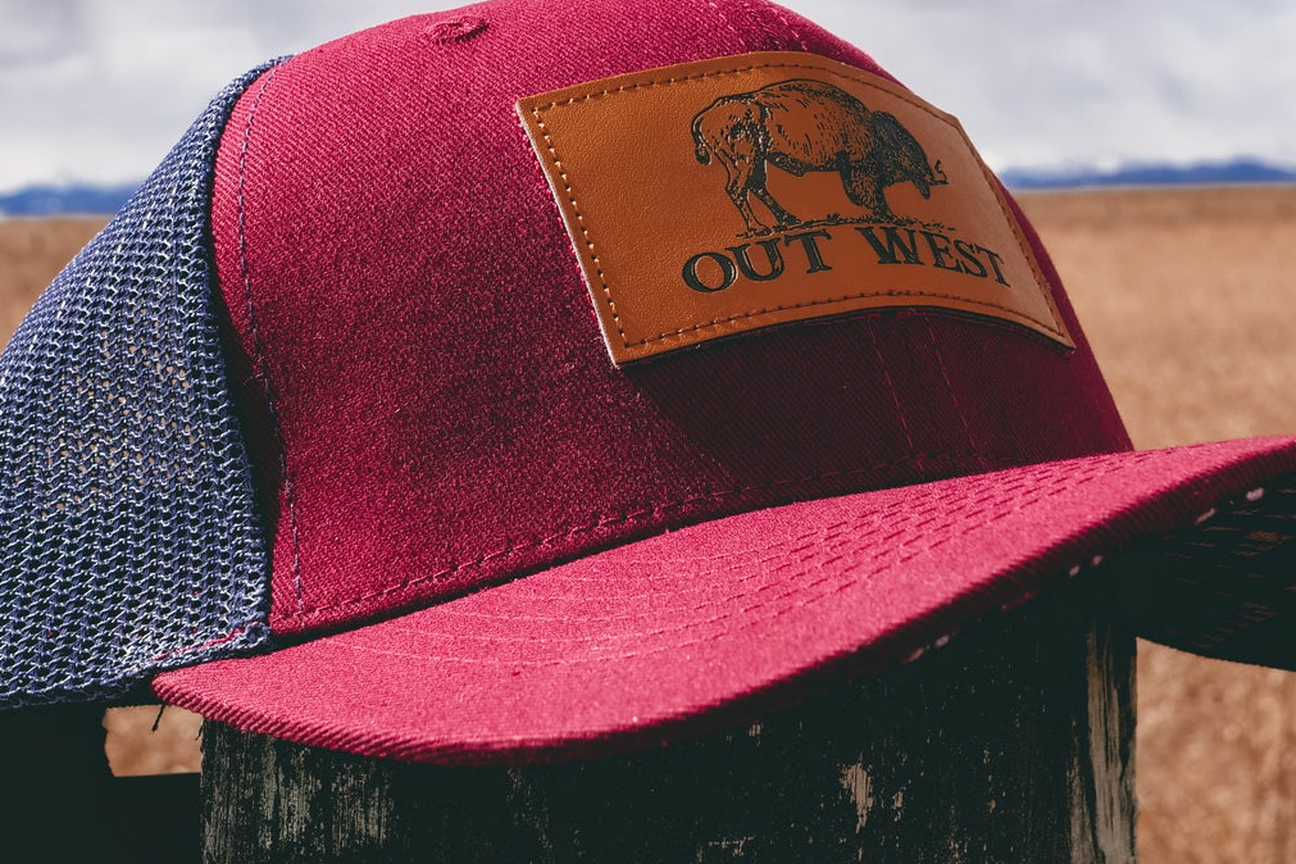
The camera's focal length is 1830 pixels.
(1) Find the depth of the navy mesh back panel.
Solution: Around 264 mm.
(2) What's the depth to the leather patch?
Solution: I'd say 282 mm.
(3) What is the depth value of the cap crown?
Solution: Somewhere near 267 mm.
(4) How far is the cap crown seen at <510, 341> located from the leather patch seen at <776, 204>?
Solution: approx 46 mm
(5) How far does the camera sit from the burgundy trucker cap seen at <594, 436>?
Solution: It's about 263 mm away.
(6) Camera distance of point <839, 257>?
Solution: Roughly 280 mm.
(7) Can you tell how far point <186, 576> is from the camera?
Solution: 256 mm.
(8) From the viewpoint of this shot, is point <791, 183> under 400 mm away? Return a boolean.
Solution: True
